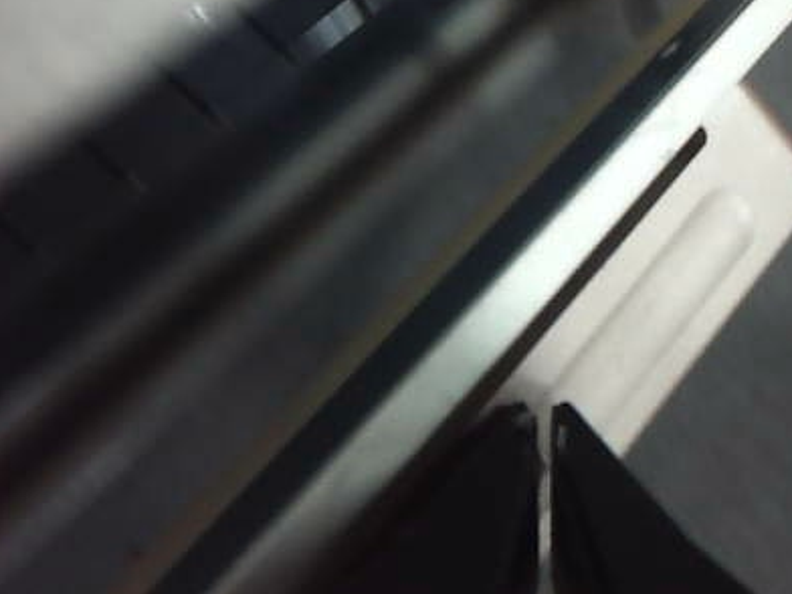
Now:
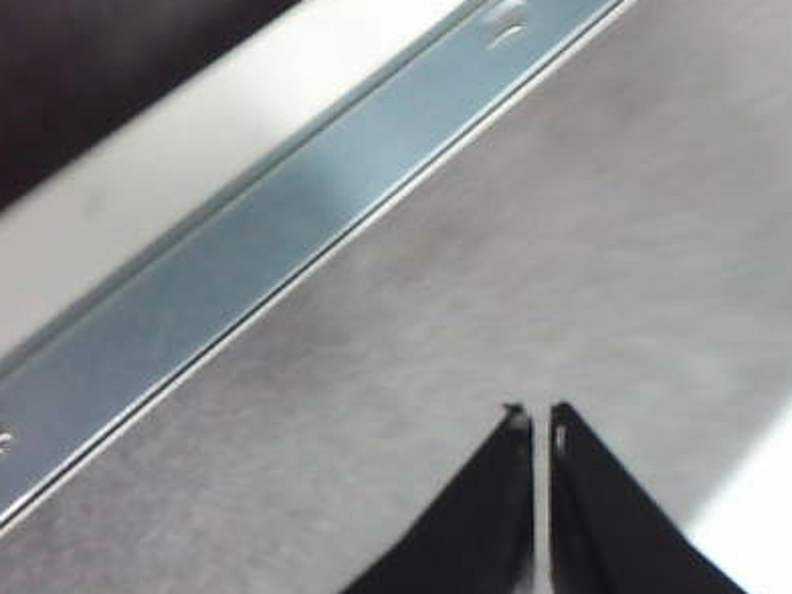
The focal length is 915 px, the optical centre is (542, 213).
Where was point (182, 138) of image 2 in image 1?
out of view
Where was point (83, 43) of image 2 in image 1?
hidden
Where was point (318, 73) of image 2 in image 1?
hidden
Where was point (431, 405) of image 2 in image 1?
out of view
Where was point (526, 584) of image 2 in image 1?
on the gripper
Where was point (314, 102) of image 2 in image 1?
hidden
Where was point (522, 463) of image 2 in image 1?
on the gripper
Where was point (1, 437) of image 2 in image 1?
out of view
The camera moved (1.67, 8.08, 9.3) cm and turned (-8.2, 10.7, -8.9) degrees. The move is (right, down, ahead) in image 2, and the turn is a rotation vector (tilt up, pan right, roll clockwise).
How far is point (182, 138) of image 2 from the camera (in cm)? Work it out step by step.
Same point in image 1: out of view, so can't triangulate
Estimated depth ~ 16.8 cm
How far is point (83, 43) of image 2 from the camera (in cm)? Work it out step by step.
Same point in image 1: hidden, so can't triangulate
Estimated depth ~ 19.7 cm
